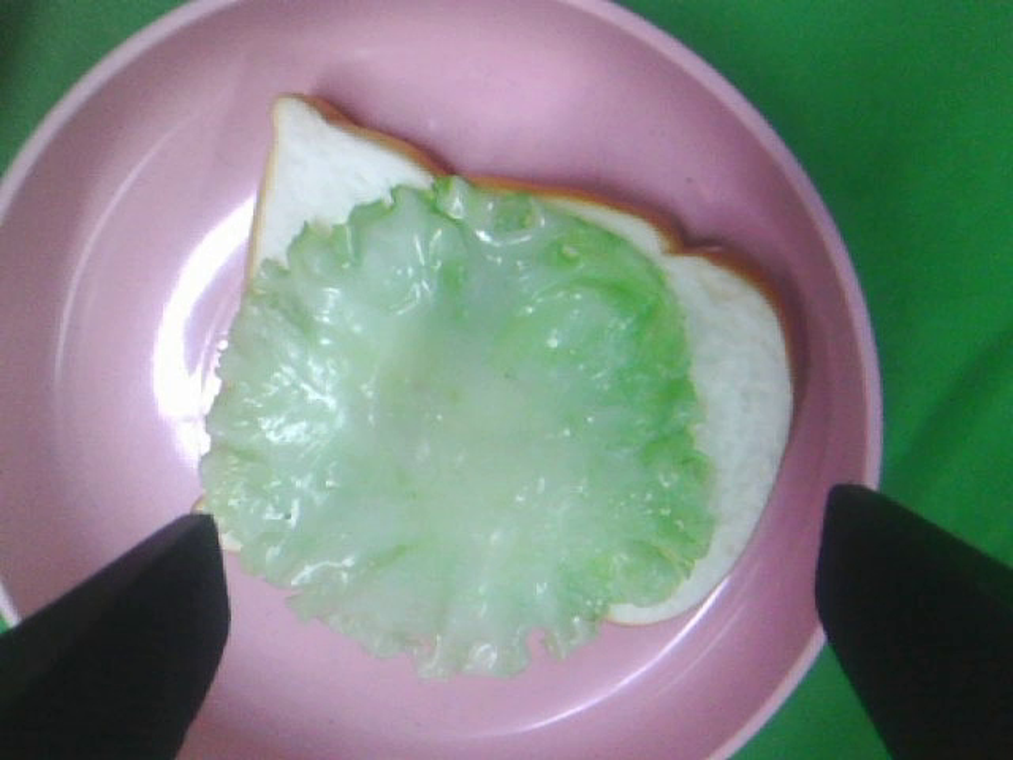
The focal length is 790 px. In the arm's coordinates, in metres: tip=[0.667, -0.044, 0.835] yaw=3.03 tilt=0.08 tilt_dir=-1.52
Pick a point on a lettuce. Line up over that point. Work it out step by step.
Lettuce: pixel (459, 442)
Going straight down, the gripper lands at: (505, 417)
Gap right in the image ~ -0.009 m
Gap up in the image ~ -0.006 m
Image right, in the arm's axes = (cos(yaw), sin(yaw)) = (cos(3.03), sin(3.03)) = (-0.994, 0.111)
Image up, in the arm's axes = (-sin(yaw), cos(yaw)) = (-0.111, -0.994)
Move = gap right * image right + gap up * image up = -0.009 * (-0.994, 0.111) + (-0.006) * (-0.111, -0.994) = (0.010, 0.005) m
Target = tip + move = (0.667, -0.044) + (0.010, 0.005) = (0.677, -0.039) m
Distance to move = sqrt(0.010**2 + 0.005**2) = 0.011 m
Lined up before moving (within 0.02 m)? 0.011 < 0.02, so yes
